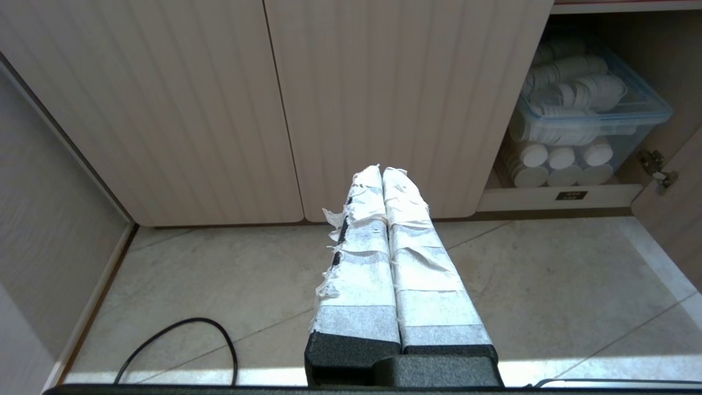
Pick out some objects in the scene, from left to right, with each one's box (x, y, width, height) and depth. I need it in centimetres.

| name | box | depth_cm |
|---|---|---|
| beige wooden cabinet | [0, 0, 552, 226] | 64.3 |
| clear plastic storage box | [508, 29, 164, 143] | 81.6 |
| white paper cup | [512, 165, 37, 23] | 88.1 |
| white paper cup | [512, 142, 36, 25] | 82.4 |
| white paper cup | [545, 37, 41, 22] | 95.0 |
| white paper cup | [547, 165, 35, 22] | 87.6 |
| white paper cup | [547, 146, 28, 24] | 83.4 |
| white paper cup | [575, 74, 52, 38] | 84.8 |
| white paper cup | [577, 163, 37, 22] | 87.4 |
| white paper cup | [578, 136, 35, 30] | 81.8 |

